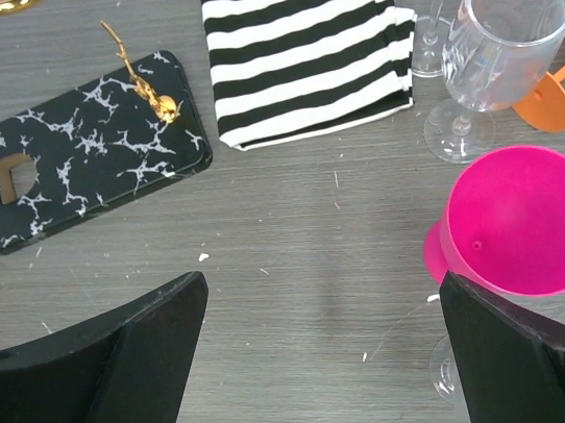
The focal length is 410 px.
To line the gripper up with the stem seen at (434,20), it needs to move 10.7 centimetres to the right.
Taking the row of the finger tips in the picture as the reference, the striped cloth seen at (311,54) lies above it.
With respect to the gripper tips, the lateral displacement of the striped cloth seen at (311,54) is 1.5 centimetres to the left.
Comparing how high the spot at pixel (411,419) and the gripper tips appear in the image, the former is lower.
